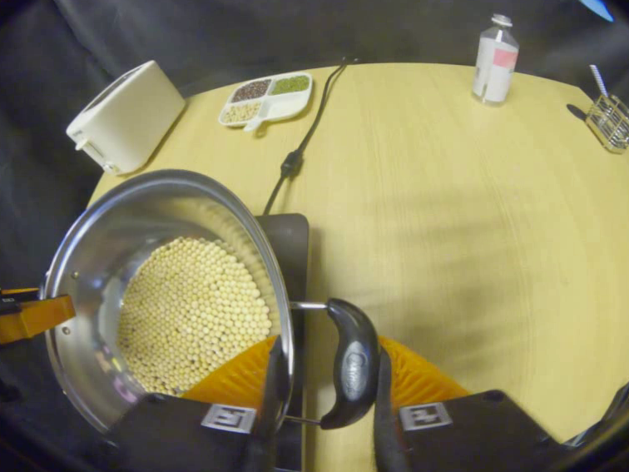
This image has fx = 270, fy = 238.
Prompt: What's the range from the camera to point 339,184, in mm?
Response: 301 mm or so.

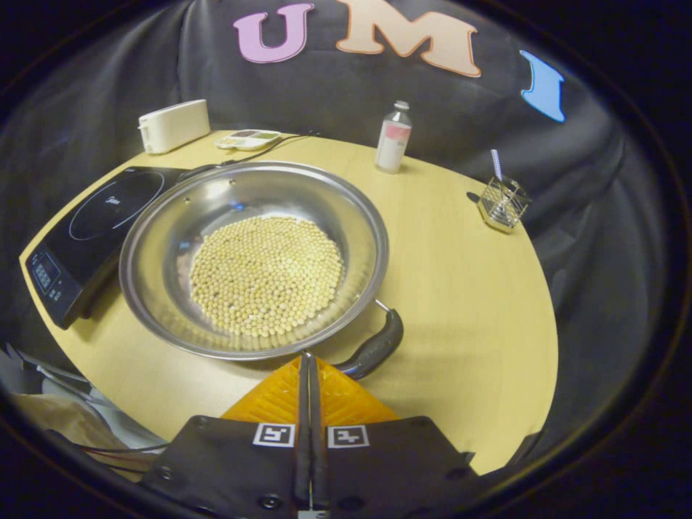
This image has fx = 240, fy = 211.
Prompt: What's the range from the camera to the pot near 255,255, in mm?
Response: 252 mm or so.

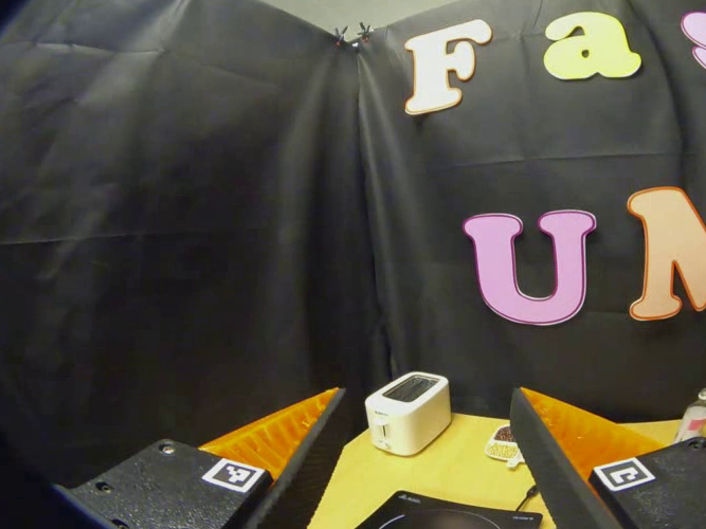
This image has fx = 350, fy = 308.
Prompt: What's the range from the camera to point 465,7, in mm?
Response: 683 mm or so.

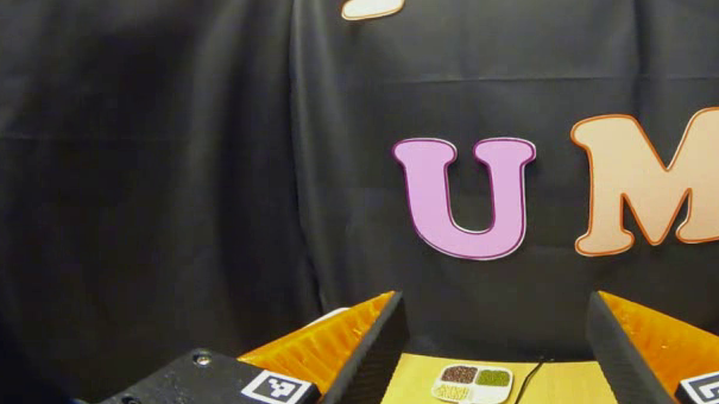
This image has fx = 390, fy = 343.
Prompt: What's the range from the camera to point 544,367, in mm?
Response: 735 mm or so.

